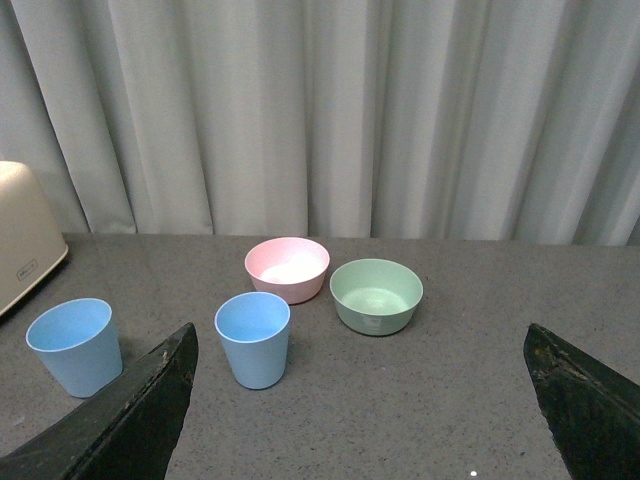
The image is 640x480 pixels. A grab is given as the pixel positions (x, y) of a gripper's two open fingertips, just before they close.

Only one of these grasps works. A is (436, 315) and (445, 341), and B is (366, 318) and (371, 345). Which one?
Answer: B

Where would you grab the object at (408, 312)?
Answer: [[334, 308], [392, 341]]

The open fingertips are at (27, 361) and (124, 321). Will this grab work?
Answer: Yes

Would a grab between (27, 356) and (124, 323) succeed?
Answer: Yes

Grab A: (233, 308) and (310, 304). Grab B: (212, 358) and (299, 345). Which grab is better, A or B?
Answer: B

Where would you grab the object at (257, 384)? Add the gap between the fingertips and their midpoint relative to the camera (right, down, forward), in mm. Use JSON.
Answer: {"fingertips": [[211, 342], [297, 329]], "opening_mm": 90, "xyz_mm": [-69, 97, 421]}

